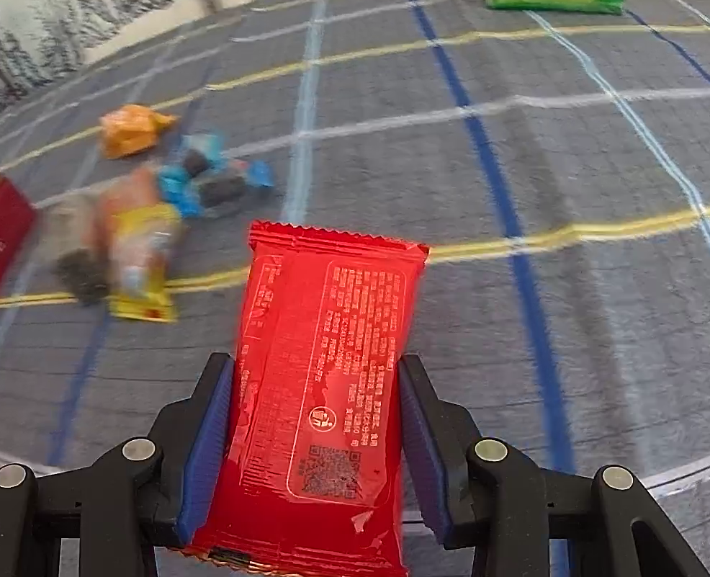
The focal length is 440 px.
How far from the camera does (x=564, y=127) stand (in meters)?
0.223

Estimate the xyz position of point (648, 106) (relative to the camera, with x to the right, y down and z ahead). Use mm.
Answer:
(190, -108, 218)

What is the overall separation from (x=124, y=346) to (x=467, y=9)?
39.5cm

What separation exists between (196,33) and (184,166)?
37.3cm

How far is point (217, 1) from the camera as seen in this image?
2.065ft

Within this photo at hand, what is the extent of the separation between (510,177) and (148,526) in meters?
0.209

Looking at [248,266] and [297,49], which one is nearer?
[248,266]

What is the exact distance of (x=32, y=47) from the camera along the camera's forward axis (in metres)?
0.611

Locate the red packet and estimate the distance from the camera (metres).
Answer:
(322, 389), 0.112 metres

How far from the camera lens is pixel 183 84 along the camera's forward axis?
37.8cm

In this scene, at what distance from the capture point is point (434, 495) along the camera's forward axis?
7.7 cm

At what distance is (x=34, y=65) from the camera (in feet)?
2.119

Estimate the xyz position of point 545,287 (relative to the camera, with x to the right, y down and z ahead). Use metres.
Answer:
(0.078, 0.001, 0.170)

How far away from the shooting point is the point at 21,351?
21.2 centimetres

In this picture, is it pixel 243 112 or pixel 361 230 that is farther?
pixel 243 112

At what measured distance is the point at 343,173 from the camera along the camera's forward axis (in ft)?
0.780

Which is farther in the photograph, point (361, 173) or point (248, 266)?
point (361, 173)

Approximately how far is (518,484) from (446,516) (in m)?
0.014
